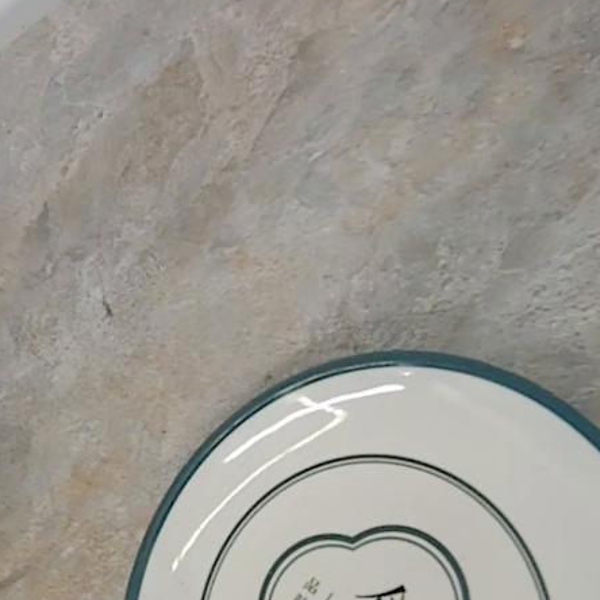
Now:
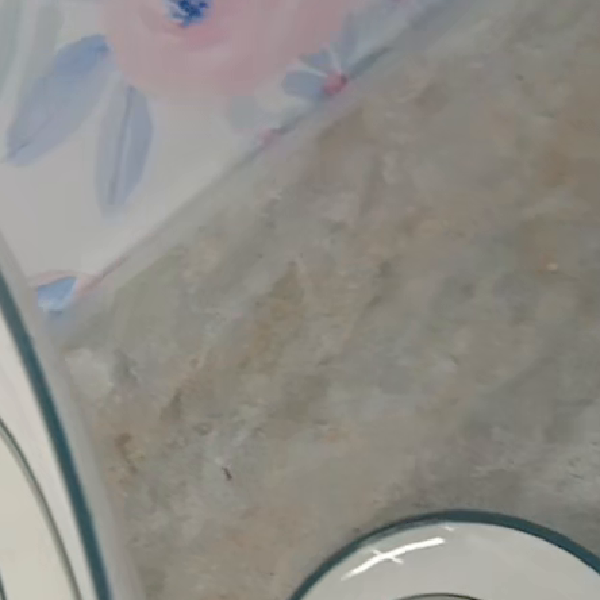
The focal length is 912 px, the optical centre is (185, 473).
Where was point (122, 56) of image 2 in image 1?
out of view
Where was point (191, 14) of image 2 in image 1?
out of view
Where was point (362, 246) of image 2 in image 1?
[275, 20]
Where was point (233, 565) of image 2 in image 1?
[114, 421]
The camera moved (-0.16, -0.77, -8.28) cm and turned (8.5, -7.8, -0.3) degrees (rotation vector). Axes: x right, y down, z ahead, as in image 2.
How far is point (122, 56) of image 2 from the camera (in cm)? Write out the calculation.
Match in image 1: out of view, so can't triangulate
Depth by eye ≈ 50.2 cm
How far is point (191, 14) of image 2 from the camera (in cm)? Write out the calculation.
Match in image 1: out of view, so can't triangulate
Depth by eye ≈ 49.0 cm
